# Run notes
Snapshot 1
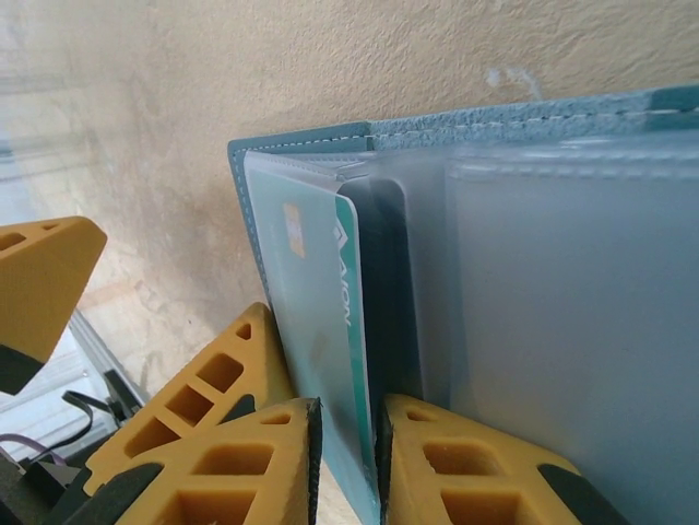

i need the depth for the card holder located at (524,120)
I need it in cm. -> 6.3 cm
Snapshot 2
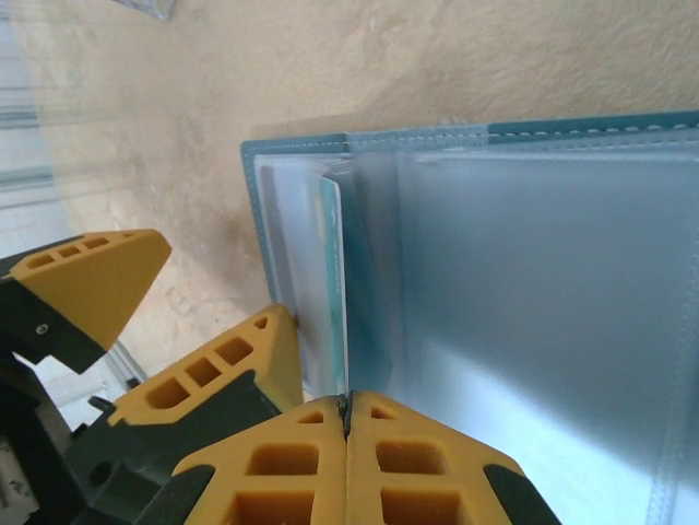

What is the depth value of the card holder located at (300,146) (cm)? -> 14.4 cm
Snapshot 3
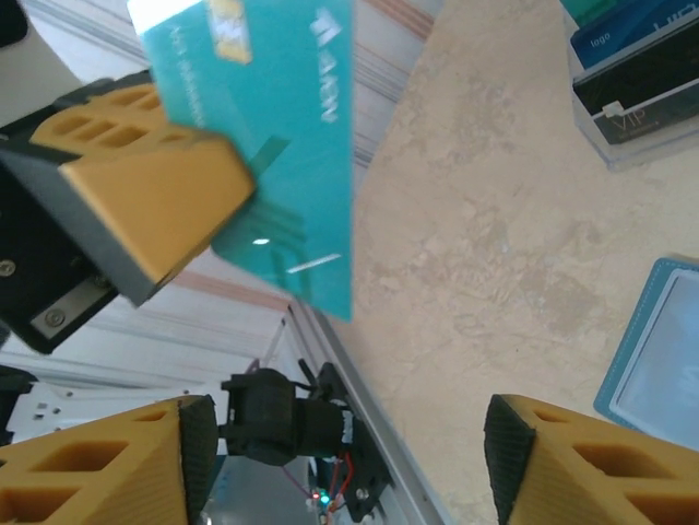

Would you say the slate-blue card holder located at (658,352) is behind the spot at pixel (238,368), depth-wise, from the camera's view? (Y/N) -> N
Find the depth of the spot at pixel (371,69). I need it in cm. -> 67.8 cm
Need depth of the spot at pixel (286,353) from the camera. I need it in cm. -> 74.0 cm
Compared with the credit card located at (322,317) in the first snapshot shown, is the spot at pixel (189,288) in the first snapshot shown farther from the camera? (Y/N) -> Y
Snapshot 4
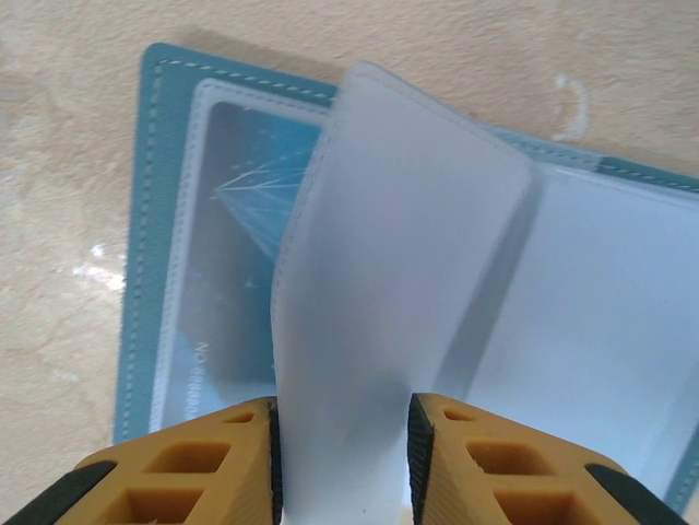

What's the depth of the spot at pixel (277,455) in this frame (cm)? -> 8.3 cm
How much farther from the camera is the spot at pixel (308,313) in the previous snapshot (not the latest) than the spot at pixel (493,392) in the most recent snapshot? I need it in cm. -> 59.9 cm
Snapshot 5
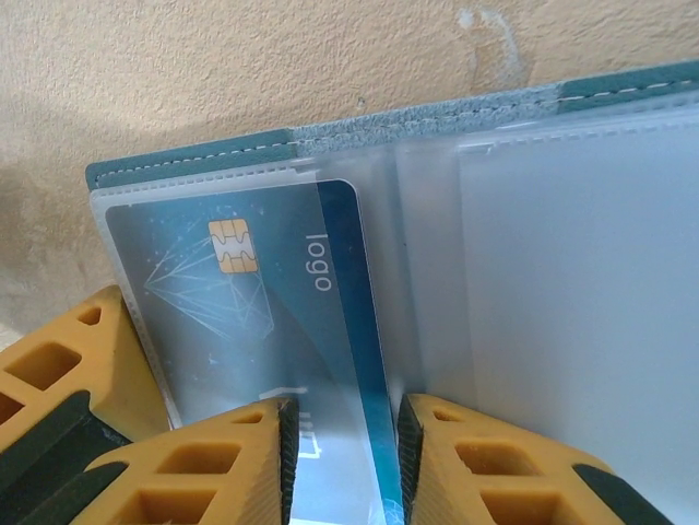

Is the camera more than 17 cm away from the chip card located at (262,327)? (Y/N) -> N
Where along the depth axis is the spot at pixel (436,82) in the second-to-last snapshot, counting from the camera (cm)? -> 9.6 cm
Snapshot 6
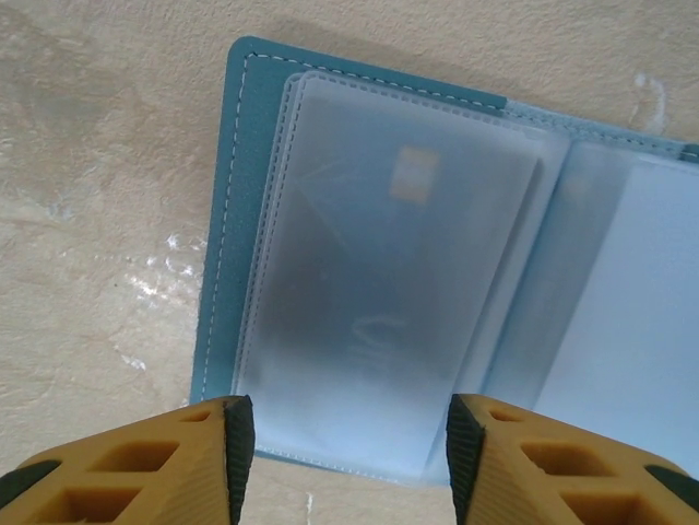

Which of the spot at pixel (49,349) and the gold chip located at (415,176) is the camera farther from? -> The spot at pixel (49,349)
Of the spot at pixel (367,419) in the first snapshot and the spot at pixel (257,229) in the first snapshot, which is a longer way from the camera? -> The spot at pixel (257,229) in the first snapshot
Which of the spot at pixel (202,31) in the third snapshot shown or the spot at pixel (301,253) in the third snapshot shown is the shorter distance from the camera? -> The spot at pixel (202,31) in the third snapshot shown
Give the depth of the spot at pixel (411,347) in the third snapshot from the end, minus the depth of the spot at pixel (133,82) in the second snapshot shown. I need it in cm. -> -13.5 cm
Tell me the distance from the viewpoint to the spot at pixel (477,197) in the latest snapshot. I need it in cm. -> 9.6 cm
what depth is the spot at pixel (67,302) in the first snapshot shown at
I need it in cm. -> 18.3 cm
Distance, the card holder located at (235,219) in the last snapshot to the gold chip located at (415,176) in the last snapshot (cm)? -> 4.3 cm
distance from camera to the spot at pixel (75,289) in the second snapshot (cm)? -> 19.5 cm
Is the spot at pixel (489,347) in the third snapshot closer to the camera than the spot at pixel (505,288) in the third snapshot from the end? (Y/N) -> N
